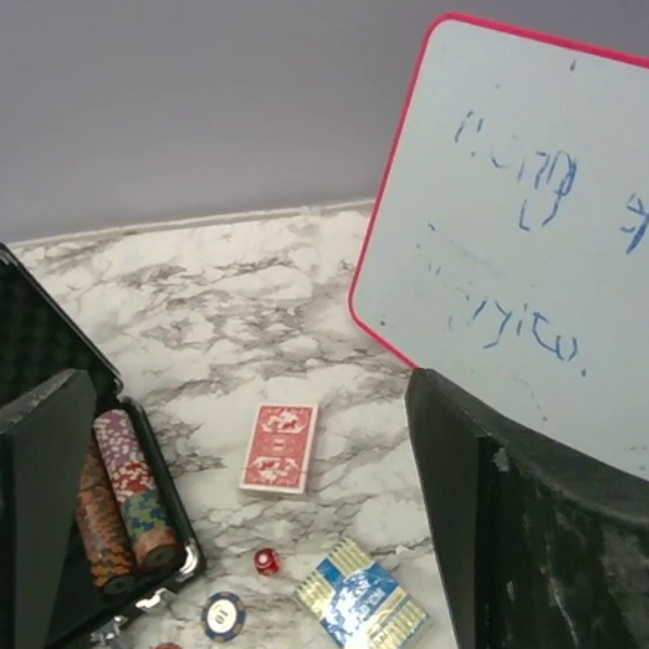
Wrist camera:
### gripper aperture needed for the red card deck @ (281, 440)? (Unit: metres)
Looks like 0.062 metres.

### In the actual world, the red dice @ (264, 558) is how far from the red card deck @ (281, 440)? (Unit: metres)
It comes to 0.106 metres.

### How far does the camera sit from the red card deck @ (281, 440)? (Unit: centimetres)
Close to 60.7 centimetres.

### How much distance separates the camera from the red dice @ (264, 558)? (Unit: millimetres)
Roughly 558 millimetres.

